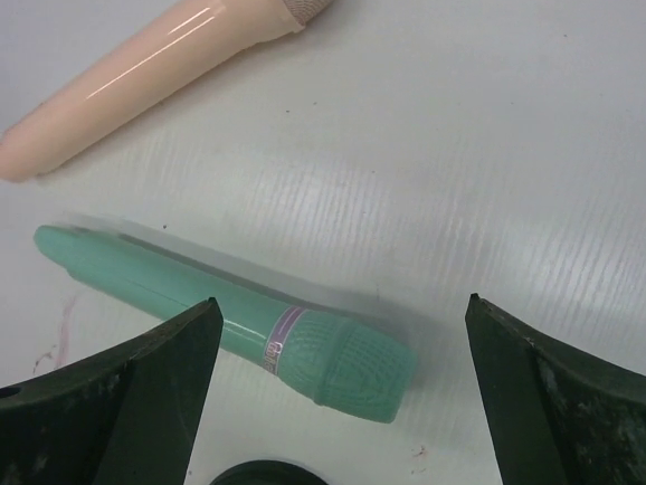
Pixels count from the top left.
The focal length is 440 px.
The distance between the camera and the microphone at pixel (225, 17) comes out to 21.3 cm.
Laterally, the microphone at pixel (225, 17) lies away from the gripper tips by 5.9 cm left.
